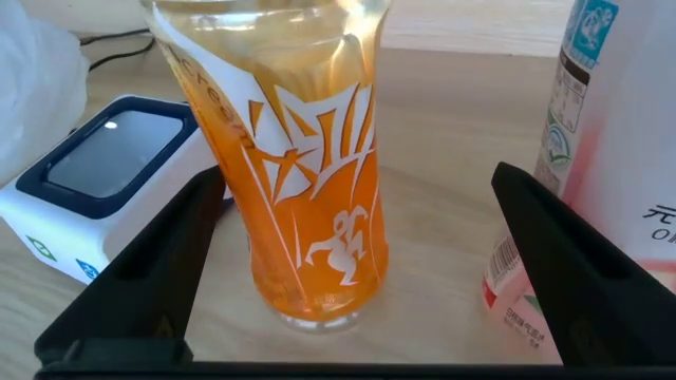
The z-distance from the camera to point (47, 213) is 7.2 inches.
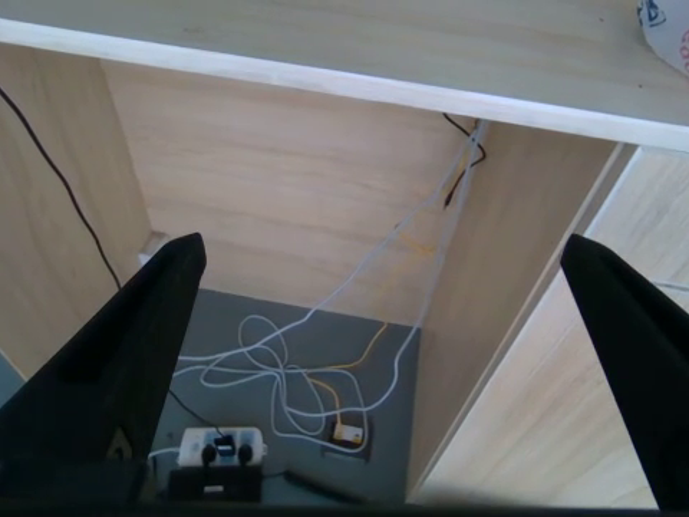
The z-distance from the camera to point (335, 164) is 39.0 inches.
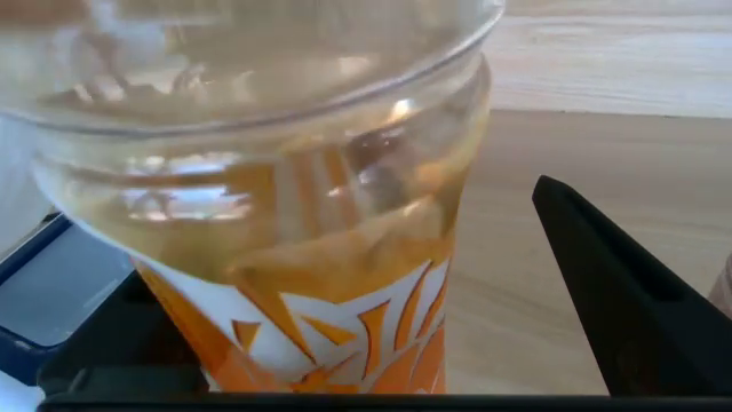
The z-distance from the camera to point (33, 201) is 11.2 inches.
